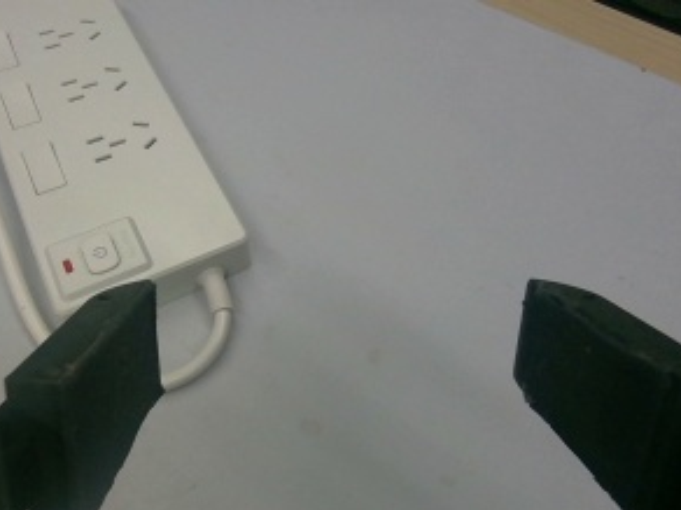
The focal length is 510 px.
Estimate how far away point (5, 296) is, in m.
0.23
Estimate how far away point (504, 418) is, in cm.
21.4
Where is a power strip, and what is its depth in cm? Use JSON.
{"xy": [129, 217], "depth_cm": 22.2}
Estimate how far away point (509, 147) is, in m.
0.29
